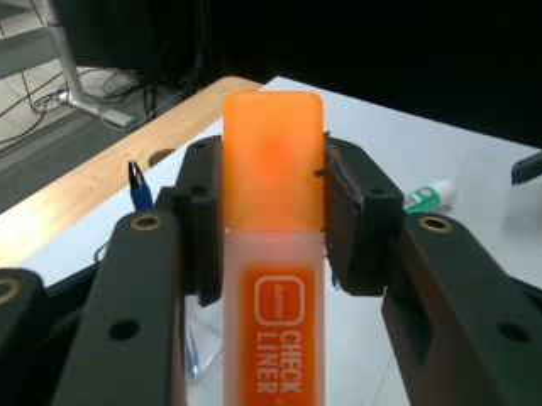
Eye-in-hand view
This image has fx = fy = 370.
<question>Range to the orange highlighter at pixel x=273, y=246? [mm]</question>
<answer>around 94 mm</answer>
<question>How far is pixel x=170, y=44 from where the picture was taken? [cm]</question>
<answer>around 164.3 cm</answer>
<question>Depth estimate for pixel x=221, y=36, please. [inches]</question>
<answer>around 55.4 in</answer>
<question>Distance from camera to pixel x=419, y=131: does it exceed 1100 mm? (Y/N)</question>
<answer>N</answer>
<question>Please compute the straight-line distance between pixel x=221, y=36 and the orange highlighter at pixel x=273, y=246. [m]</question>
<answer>around 1.481 m</answer>
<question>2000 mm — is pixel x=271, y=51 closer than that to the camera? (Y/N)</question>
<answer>Y</answer>
